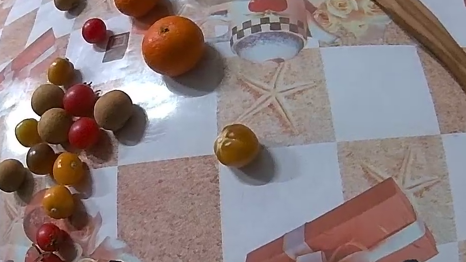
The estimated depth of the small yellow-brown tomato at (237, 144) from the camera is 153 millimeters.
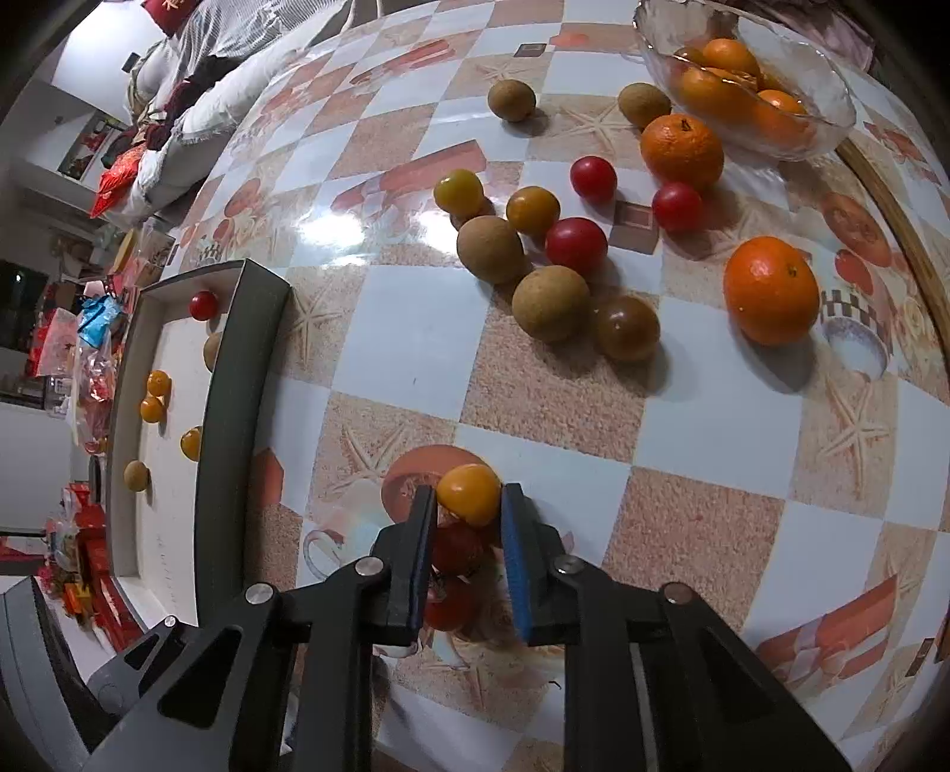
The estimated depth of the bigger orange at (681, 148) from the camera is 95 millimeters.
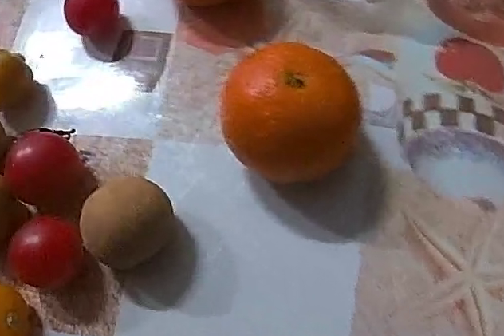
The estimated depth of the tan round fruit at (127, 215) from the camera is 126 millimeters.
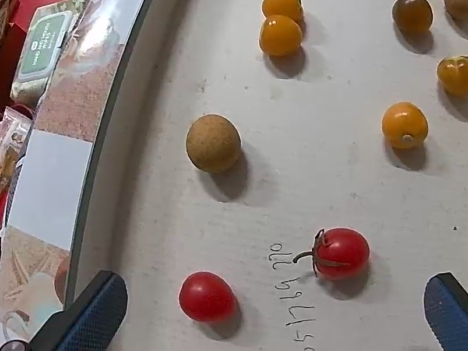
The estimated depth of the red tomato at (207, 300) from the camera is 140 millimeters.
